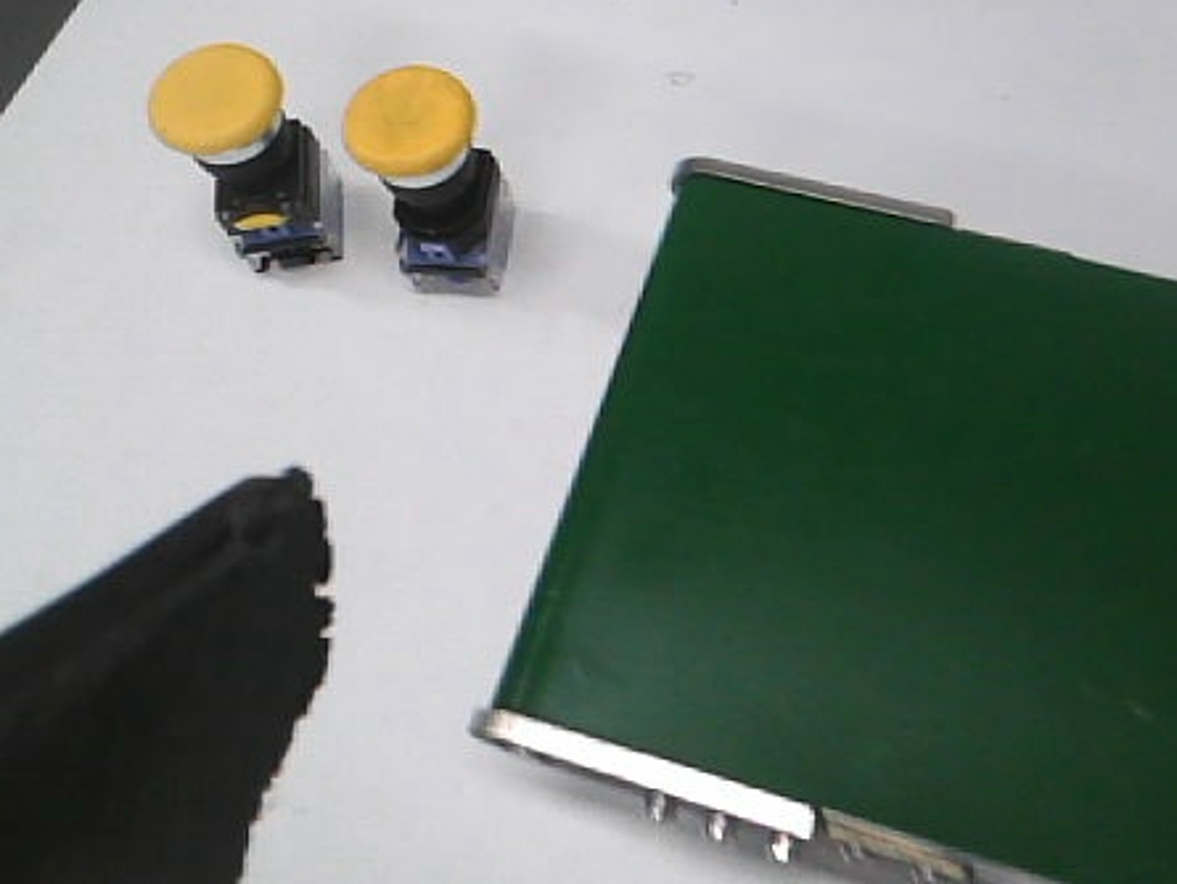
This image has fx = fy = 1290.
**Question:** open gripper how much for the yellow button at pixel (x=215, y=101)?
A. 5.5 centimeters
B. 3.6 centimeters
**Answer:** B. 3.6 centimeters

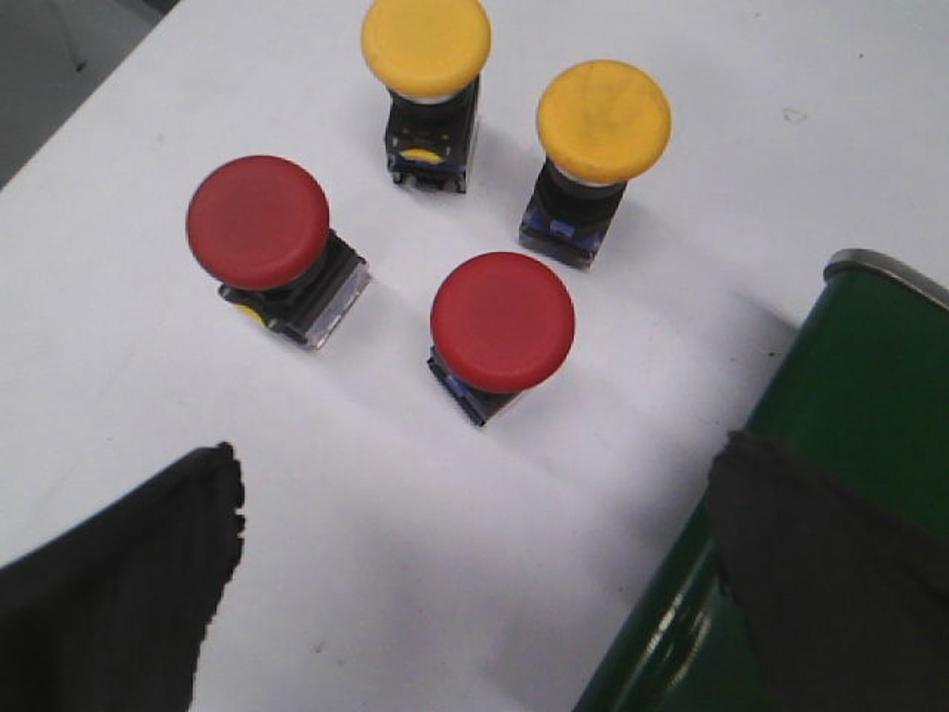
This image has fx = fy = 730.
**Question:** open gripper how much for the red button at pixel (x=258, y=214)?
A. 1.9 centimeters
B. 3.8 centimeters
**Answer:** B. 3.8 centimeters

